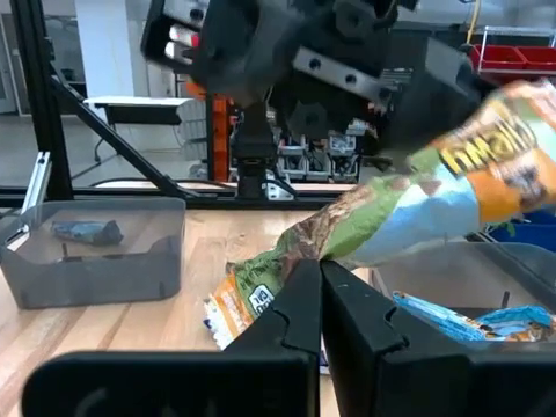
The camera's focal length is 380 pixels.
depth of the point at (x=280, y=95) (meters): 0.199
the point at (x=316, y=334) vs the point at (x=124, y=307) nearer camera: point at (x=316, y=334)
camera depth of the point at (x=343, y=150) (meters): 2.266
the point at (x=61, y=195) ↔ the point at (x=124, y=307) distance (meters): 0.383
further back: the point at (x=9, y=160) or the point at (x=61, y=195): point at (x=9, y=160)
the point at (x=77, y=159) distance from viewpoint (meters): 3.622
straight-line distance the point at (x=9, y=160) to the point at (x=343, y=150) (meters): 3.102
